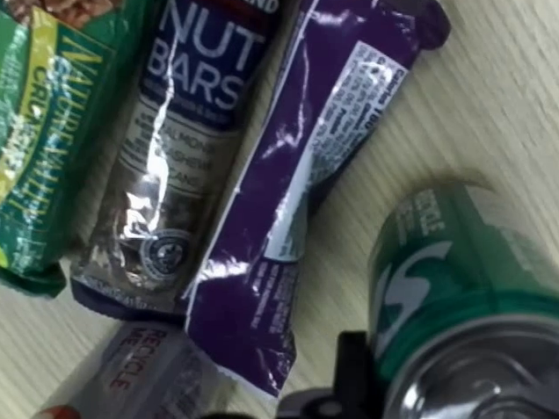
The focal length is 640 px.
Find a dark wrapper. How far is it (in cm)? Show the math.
Position in the image: (172, 155)
Endpoints: (125, 128), (232, 163)
Size in the image = √((232 - 125)² + (163 - 128)²) = 113 px
Actual size ≈ 3.4 cm
Distance from the camera = focal length × actual size / size in the image = 640 × 3.4 / 113 = 19.3 cm
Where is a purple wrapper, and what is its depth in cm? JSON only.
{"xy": [277, 179], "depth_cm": 19.8}
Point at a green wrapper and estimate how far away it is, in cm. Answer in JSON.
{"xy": [34, 145], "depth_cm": 19.7}
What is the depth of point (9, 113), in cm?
19.3
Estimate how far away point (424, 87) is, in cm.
21.1
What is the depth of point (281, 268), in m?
0.209
